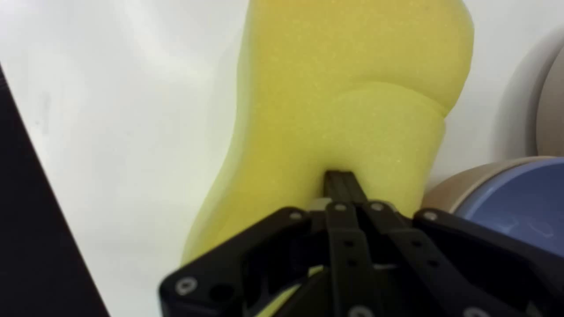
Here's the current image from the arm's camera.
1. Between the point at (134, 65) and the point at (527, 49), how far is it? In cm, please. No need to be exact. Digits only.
29
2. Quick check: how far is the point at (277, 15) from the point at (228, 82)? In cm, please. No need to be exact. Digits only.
7
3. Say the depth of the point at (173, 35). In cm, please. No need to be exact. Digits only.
21
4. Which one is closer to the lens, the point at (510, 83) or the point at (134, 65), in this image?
point at (134, 65)
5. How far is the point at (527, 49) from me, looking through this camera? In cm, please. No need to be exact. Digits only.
26
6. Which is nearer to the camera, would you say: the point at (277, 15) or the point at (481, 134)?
point at (277, 15)
